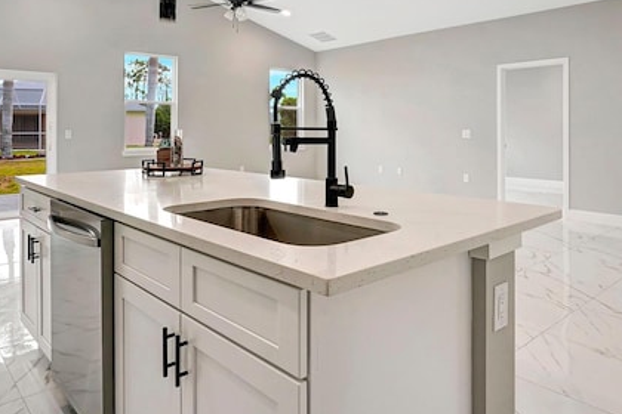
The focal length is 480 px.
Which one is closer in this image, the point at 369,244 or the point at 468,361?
the point at 369,244

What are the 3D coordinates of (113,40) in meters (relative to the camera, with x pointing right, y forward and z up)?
(-2.80, 6.46, 2.35)

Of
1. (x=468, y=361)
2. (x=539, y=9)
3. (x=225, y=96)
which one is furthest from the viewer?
(x=225, y=96)

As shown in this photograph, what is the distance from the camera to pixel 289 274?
87 centimetres

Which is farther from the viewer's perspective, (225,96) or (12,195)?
(225,96)

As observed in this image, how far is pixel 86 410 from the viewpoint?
66.1 inches

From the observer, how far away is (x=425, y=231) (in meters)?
1.22

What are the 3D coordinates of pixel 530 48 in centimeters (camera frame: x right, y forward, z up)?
(289, 628, 211)

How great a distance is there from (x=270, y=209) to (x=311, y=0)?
5888mm

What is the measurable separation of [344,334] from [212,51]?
7.32 meters

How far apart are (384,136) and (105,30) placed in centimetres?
465

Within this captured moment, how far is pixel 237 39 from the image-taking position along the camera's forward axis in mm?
7811

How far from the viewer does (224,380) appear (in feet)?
3.58

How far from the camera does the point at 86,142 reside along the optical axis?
637cm

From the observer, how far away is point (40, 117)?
6.12 metres

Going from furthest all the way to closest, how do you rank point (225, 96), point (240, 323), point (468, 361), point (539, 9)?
point (225, 96) > point (539, 9) > point (468, 361) > point (240, 323)

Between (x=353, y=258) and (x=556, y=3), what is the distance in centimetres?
630

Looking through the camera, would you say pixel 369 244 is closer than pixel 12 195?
Yes

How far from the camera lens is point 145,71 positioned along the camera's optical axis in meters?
6.93

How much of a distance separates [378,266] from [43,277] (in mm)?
1721

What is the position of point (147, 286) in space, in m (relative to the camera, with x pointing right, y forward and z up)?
(-0.47, 1.34, -0.22)

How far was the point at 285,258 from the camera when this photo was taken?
0.94m

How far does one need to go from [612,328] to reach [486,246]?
209cm
